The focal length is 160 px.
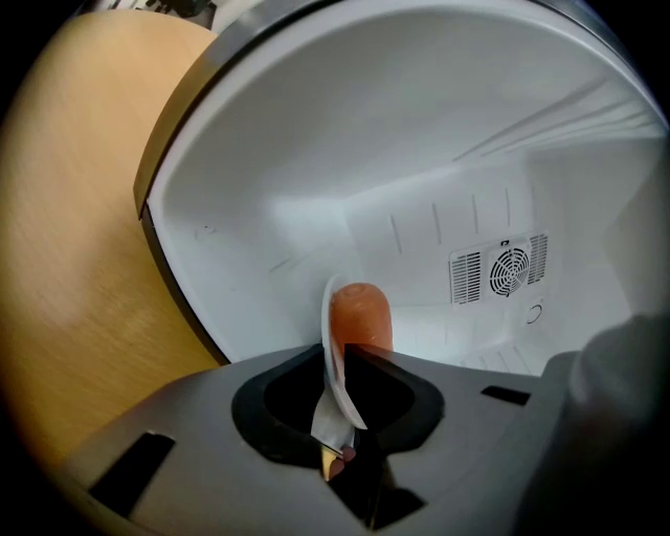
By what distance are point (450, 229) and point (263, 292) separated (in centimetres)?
23.6

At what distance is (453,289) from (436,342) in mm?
121

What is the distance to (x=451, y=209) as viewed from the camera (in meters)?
0.178

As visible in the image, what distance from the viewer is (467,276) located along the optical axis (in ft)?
0.668

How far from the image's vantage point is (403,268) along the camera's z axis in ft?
0.746

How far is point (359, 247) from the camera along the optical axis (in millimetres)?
231

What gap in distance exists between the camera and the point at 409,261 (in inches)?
8.71

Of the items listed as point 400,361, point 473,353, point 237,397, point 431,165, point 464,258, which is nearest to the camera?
point 237,397

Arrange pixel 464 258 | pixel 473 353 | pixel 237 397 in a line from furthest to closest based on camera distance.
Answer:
pixel 473 353 → pixel 464 258 → pixel 237 397

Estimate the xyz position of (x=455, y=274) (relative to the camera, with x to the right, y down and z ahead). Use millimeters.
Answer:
(185, 12, 208)

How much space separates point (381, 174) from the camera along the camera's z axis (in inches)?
6.57

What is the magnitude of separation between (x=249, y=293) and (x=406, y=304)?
0.245 meters

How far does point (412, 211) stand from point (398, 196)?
0.095 ft

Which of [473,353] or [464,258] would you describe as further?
[473,353]

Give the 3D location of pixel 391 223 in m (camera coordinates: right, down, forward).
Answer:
(0.077, -0.060, 0.208)

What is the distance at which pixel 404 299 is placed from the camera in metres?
0.247

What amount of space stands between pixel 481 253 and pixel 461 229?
0.052 metres

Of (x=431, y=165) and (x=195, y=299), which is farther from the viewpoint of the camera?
(x=431, y=165)

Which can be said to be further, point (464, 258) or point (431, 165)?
point (464, 258)

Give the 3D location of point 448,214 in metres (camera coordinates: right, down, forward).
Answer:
(0.153, -0.072, 0.182)

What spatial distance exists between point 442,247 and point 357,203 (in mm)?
137

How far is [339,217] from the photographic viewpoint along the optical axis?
21.2 cm

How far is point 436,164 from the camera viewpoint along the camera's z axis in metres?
0.155
